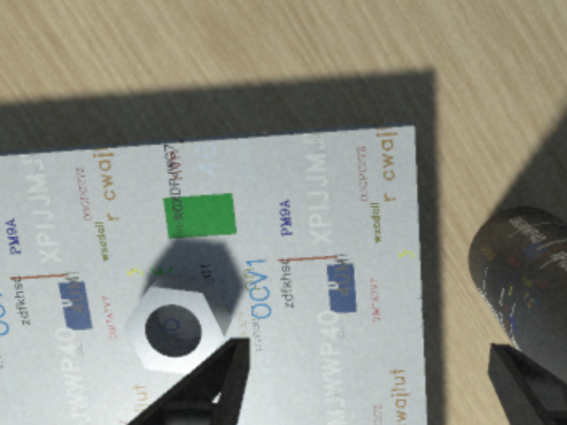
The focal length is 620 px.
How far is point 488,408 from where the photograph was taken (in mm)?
265

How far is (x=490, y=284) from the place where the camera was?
0.213 metres

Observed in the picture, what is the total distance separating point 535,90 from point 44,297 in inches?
8.13

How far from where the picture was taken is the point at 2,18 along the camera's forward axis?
24.9 cm

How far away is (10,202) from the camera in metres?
0.241

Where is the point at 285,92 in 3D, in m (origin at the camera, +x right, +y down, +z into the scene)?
(0.001, -0.047, 0.244)

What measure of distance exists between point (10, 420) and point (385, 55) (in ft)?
0.691

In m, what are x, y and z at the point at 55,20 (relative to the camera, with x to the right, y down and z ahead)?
(-0.086, -0.073, 0.247)

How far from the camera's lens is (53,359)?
25.3cm

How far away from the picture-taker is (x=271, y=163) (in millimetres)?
229

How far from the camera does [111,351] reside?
250 millimetres

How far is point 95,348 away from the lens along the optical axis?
25.0 centimetres

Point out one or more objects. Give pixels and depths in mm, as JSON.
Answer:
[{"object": "book", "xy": [71, 256], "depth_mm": 243}, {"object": "nut", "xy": [161, 342], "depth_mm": 237}]
